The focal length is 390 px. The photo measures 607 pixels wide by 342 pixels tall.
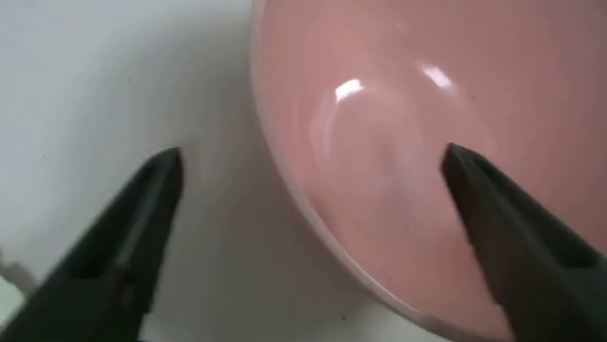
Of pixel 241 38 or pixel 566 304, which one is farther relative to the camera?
pixel 241 38

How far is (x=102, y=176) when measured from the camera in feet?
0.482

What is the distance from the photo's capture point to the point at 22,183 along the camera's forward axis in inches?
5.38

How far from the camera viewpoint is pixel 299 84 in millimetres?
153

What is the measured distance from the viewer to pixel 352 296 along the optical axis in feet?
0.549

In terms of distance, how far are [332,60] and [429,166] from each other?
6.3 centimetres

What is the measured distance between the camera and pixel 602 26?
146 millimetres

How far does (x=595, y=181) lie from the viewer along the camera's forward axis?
14.6 cm

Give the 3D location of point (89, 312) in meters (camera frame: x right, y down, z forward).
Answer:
(-0.039, 0.026, 0.068)

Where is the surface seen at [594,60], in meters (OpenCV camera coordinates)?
(0.110, -0.042, 0.151)

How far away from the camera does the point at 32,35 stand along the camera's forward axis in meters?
0.153

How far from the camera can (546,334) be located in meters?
0.082

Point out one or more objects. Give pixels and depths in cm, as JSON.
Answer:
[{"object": "bowl", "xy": [464, 125], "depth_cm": 18.2}]

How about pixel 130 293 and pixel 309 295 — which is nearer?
pixel 130 293

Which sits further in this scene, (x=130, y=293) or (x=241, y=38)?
(x=241, y=38)

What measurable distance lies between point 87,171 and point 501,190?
0.469 feet

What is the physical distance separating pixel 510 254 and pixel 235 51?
144mm

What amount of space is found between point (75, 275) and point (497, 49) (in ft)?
0.590
